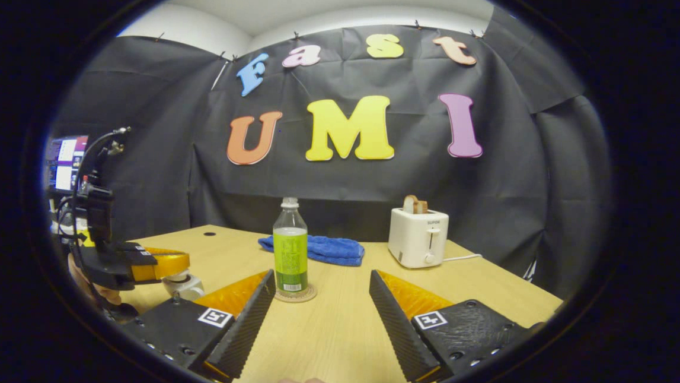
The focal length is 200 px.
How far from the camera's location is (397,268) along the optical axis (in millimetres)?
438

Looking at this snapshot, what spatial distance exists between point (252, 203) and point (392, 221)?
623mm

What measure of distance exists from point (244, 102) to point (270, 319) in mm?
1187

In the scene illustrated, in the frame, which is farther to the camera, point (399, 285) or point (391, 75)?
point (391, 75)

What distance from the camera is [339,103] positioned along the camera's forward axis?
29.30 inches

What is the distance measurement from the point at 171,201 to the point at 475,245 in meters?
1.551

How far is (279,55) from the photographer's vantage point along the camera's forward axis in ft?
2.977

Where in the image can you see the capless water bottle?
(290, 250)

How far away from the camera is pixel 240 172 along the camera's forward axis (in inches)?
33.76

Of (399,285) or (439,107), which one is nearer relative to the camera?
(399,285)

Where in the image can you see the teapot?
[182, 284]

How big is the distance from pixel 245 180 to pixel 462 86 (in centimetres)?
113.5

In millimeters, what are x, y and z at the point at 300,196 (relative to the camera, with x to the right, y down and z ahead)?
(-159, 25, 752)

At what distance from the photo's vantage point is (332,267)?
45.4 cm

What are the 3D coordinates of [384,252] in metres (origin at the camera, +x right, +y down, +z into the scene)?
(0.144, 0.221, 0.570)

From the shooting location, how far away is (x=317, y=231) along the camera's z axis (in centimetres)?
73.7

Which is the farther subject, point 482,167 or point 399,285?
point 482,167

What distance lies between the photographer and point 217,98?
1001 mm

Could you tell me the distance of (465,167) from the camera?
1.880 ft
